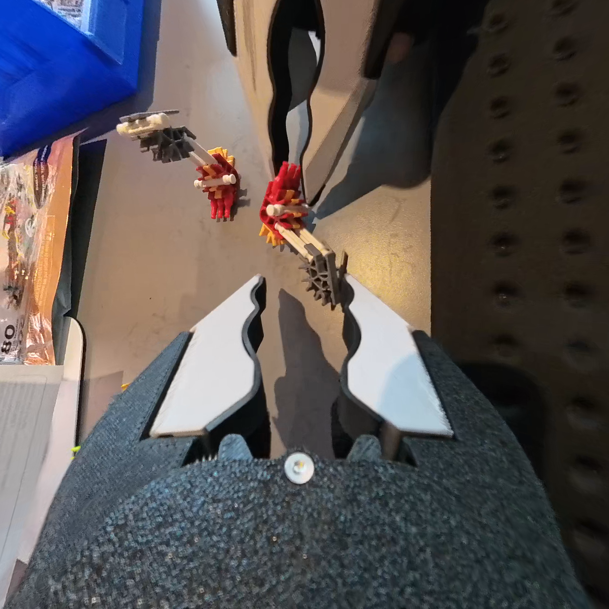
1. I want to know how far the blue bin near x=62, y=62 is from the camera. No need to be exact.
around 21 cm
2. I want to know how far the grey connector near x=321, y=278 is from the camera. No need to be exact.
around 15 cm
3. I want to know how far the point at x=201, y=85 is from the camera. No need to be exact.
around 22 cm
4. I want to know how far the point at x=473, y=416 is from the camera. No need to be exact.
around 6 cm
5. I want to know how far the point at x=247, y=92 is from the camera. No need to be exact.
around 13 cm
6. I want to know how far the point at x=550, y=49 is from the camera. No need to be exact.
around 11 cm
